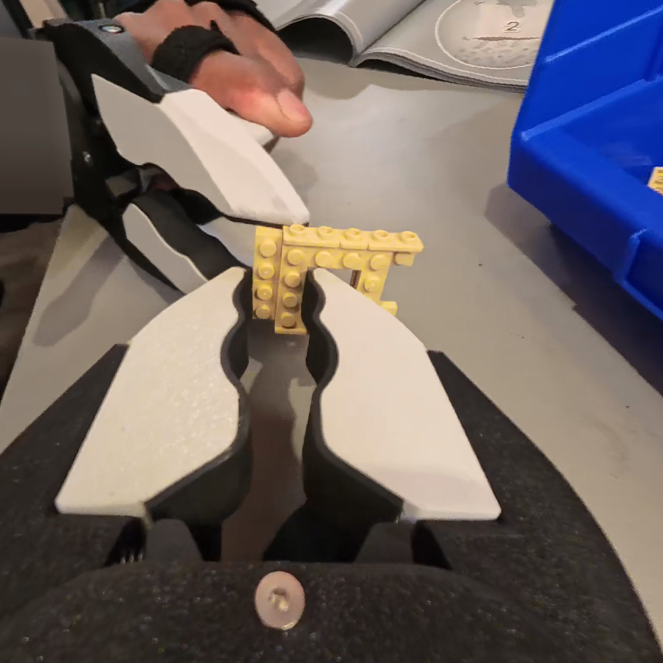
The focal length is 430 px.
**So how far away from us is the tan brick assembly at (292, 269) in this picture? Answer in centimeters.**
12.6 cm

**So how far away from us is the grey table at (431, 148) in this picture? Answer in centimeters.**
26.4 cm

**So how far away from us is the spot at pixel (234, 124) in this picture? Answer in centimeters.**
12.1 cm

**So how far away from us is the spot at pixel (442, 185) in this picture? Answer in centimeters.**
24.4 cm

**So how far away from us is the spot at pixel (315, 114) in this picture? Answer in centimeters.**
31.2 cm

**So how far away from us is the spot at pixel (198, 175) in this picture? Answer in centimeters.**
12.2 cm

